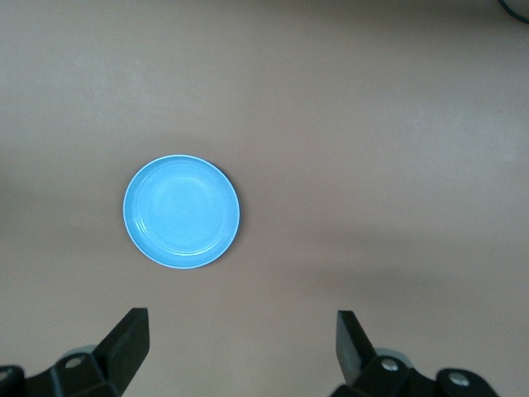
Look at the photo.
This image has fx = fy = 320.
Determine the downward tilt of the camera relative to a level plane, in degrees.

82

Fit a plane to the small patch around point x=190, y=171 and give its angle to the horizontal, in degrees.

9

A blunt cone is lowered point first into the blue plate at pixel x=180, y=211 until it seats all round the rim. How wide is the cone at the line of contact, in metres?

0.188

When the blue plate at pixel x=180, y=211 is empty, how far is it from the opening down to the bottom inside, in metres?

0.015

